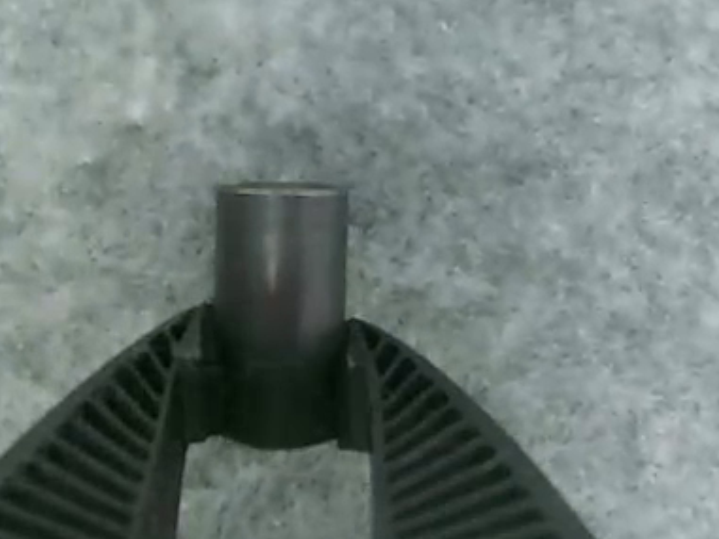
The photo places the sleeve at x=280, y=287 at a depth of 12.0 centimetres.
The surface at x=508, y=4 sits 14.4 centimetres from the camera.
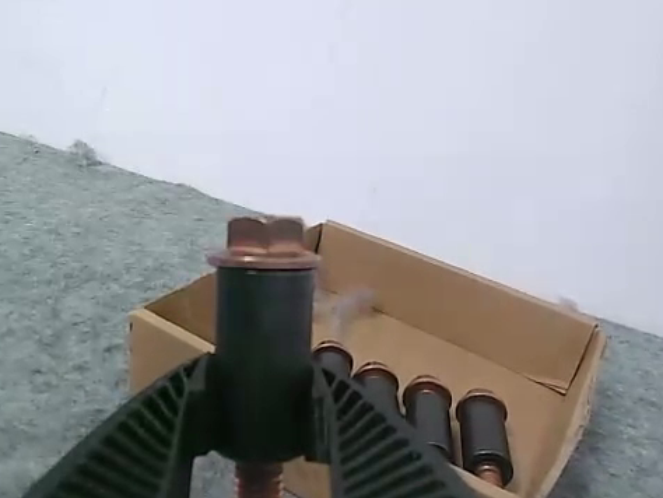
The photo places the surface at x=466, y=16 at a depth of 43.0 centimetres.
The sleeve at x=262, y=342 sits 11.8 centimetres from the camera.
